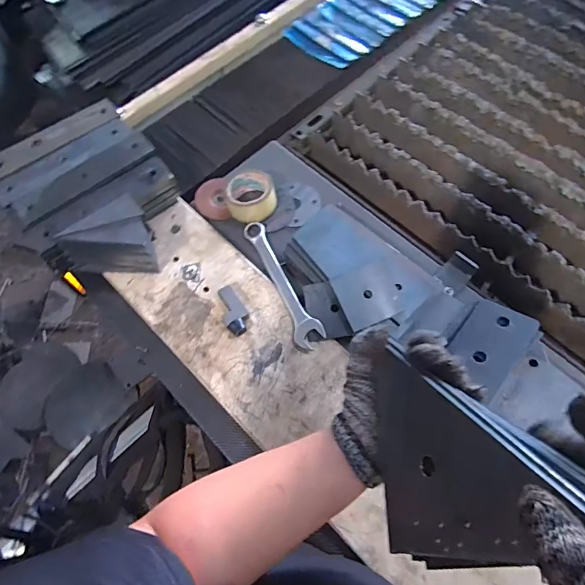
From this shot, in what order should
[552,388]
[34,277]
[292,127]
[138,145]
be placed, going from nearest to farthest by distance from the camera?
[552,388], [138,145], [292,127], [34,277]

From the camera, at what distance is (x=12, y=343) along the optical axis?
157.2 centimetres

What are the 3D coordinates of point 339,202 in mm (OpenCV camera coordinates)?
(98, -186, 849)

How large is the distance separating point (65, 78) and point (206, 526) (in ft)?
7.962

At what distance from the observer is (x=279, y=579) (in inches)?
14.43

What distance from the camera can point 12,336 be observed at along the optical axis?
5.195ft

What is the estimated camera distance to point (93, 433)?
143.4 cm

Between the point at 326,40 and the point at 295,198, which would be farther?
the point at 326,40

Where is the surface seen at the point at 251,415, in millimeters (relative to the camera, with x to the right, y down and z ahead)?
(-65, 197, 653)

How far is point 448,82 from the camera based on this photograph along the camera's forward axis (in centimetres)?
97.1

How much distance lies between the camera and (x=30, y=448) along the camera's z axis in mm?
1425

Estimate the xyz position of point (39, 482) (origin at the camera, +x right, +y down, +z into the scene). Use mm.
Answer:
(-855, 641, 1378)

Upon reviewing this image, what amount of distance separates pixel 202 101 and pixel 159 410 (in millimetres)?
995

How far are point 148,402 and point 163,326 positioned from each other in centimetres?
84.5

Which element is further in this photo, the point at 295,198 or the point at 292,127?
the point at 292,127

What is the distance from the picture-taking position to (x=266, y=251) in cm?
78.4

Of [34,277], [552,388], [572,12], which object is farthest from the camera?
[34,277]

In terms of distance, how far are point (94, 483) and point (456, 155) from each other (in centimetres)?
144.7

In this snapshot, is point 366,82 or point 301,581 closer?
point 301,581

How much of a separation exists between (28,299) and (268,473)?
1.695 m

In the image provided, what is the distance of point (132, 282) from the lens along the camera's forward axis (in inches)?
29.87

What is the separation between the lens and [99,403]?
147.5 centimetres

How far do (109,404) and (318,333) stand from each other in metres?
1.112
